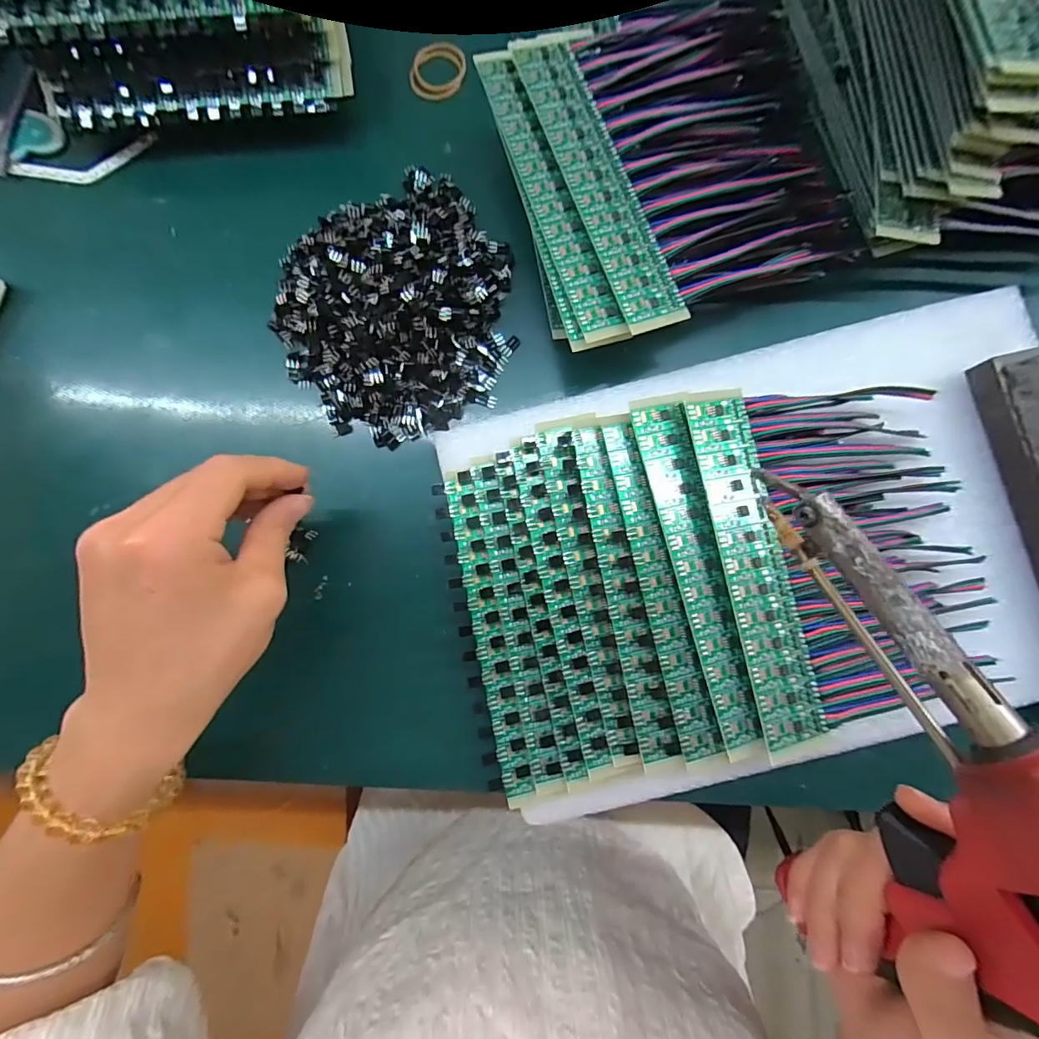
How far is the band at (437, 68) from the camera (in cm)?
29.6
